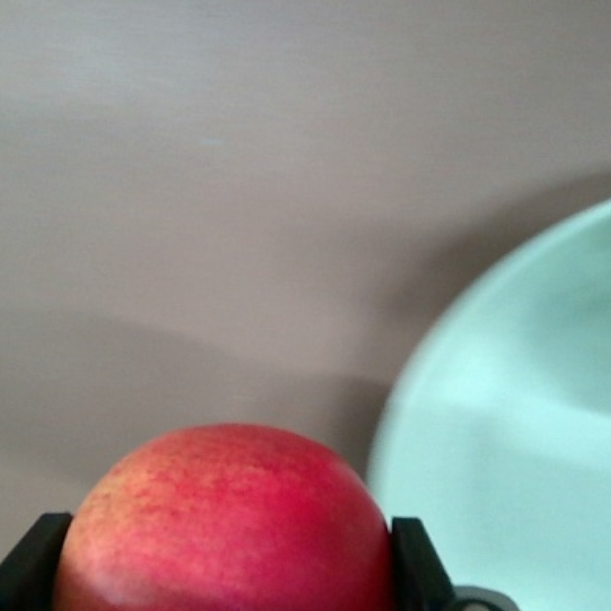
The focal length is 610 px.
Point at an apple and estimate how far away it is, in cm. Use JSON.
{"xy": [225, 564], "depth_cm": 11.4}
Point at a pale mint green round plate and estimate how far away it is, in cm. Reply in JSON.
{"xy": [578, 430], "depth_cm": 21.8}
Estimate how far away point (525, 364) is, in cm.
21.2
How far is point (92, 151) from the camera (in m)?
0.226
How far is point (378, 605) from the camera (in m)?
0.123
